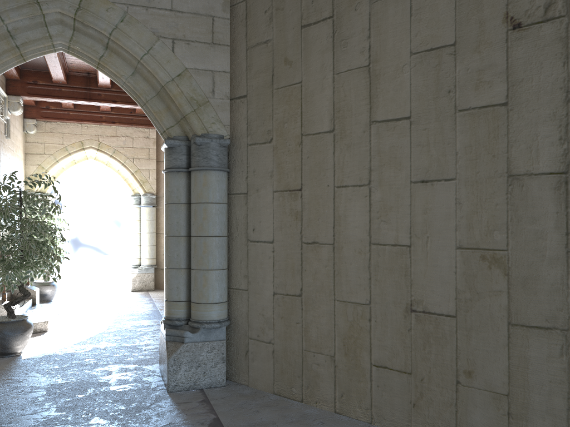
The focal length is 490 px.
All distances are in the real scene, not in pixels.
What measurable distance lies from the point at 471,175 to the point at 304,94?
1205 millimetres

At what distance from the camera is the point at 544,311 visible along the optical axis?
2.19 m

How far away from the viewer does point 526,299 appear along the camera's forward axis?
2.24 metres

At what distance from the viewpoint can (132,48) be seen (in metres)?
3.24

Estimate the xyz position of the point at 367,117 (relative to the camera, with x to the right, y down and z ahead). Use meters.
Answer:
(0.47, -0.68, 2.79)

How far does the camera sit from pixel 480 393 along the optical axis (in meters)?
2.38

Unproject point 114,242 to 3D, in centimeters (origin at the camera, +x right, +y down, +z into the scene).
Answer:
(-362, 13, 1048)

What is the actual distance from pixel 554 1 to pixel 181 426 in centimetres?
279

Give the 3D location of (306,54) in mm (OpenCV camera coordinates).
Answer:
(138, -1138, 3085)

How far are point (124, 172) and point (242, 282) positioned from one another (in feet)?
20.0

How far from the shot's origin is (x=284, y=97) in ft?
10.5

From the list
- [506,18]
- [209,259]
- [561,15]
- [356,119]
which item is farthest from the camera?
[209,259]

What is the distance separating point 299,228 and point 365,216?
49cm

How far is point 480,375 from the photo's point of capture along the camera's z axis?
93.6 inches

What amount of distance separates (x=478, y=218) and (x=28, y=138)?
800 cm

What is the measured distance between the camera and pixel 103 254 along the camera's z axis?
34.2 feet

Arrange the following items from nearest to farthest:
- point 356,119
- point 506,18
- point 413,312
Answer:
point 506,18
point 413,312
point 356,119

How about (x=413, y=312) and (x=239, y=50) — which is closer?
(x=413, y=312)

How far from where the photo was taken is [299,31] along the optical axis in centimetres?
312

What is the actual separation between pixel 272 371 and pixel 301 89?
1.85m

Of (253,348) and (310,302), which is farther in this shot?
(253,348)

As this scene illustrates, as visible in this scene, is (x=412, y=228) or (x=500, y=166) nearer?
(x=500, y=166)

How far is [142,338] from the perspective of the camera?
16.4 feet
